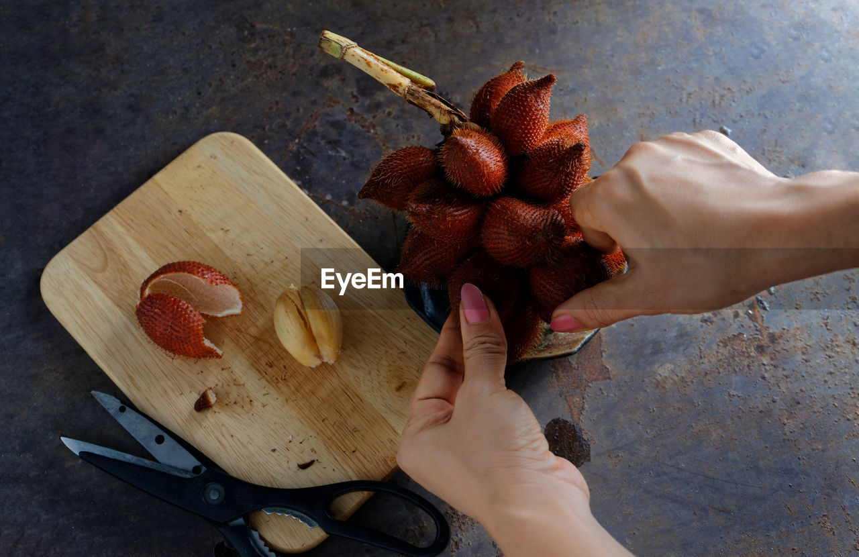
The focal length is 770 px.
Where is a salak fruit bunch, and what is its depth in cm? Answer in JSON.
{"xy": [490, 196], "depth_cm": 35.0}
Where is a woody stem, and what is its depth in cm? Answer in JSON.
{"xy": [394, 79], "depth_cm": 36.5}
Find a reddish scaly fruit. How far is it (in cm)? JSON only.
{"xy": [186, 306], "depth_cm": 42.2}
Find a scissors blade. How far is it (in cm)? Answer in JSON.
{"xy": [158, 479], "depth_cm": 40.6}
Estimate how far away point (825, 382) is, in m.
0.463
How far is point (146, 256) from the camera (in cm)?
46.1
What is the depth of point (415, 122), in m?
0.536
